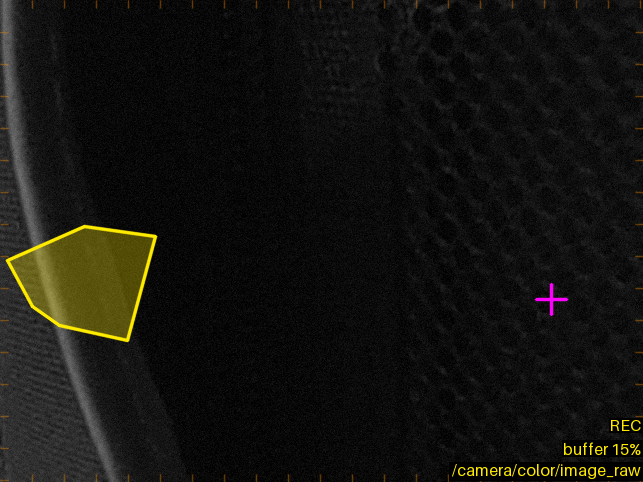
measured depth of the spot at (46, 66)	0.077 m
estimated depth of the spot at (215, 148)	0.093 m
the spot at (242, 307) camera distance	0.094 m
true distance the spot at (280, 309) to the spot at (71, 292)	0.025 m
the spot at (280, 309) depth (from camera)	0.093 m
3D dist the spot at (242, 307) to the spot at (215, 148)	0.016 m
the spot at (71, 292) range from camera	0.074 m
